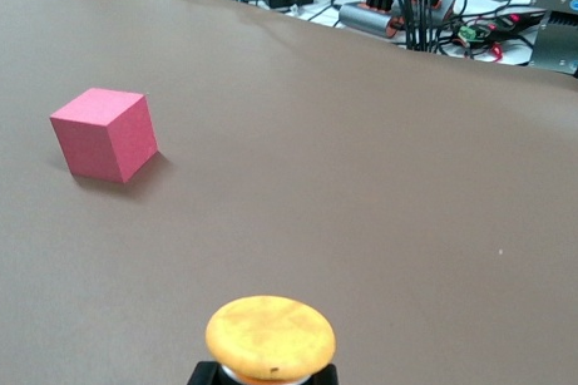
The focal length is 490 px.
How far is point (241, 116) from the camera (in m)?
0.524
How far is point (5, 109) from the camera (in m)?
0.554
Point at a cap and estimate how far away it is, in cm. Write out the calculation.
Location: (271, 335)
Edge pixels: (204, 340), (335, 340)
Apparent span = 335 − 204 = 131 px
True span ≈ 3.9 cm
Distance = focal length × true span ÷ apparent span = 490 × 3.9 ÷ 131 = 14.6 cm
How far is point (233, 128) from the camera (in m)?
0.503
